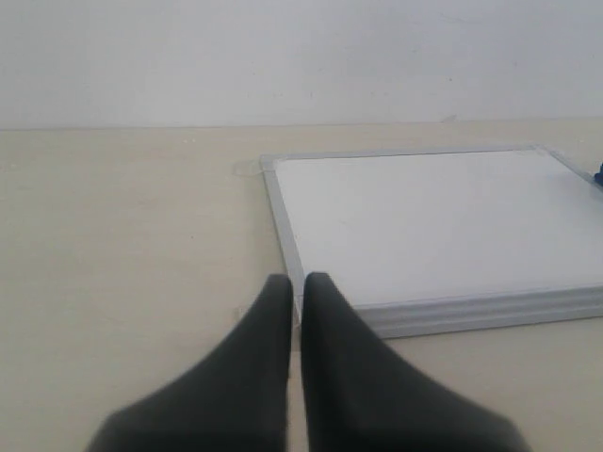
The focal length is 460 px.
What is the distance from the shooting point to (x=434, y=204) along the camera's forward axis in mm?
485

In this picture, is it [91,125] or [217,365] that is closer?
[217,365]

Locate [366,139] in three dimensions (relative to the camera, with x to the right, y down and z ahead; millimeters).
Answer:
(95, -93, 662)

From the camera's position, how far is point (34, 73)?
593mm

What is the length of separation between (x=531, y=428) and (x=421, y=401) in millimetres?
281

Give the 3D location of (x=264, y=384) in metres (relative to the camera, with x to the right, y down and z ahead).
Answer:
(-0.005, 0.026, 0.067)

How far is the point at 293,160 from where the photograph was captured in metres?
0.57

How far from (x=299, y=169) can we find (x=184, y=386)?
0.49 metres

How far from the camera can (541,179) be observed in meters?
0.54

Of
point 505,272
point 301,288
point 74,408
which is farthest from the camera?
point 505,272

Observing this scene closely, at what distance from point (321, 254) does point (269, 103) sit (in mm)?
327

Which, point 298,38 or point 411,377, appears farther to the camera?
point 298,38

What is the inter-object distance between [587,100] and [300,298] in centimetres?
80.1

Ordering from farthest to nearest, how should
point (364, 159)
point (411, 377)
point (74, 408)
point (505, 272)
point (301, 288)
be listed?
point (364, 159)
point (505, 272)
point (74, 408)
point (301, 288)
point (411, 377)

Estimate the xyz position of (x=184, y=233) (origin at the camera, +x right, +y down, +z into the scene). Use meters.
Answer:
(-0.112, 0.027, 0.449)

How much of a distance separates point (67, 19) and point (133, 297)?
14.84 inches

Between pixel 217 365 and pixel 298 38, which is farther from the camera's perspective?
pixel 298 38

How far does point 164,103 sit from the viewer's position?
644mm

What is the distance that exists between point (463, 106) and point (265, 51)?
31.9 centimetres

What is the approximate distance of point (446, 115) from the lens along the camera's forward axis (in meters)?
0.73

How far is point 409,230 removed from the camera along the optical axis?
44.6cm

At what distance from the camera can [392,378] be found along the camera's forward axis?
7.0 centimetres

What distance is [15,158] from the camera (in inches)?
22.03
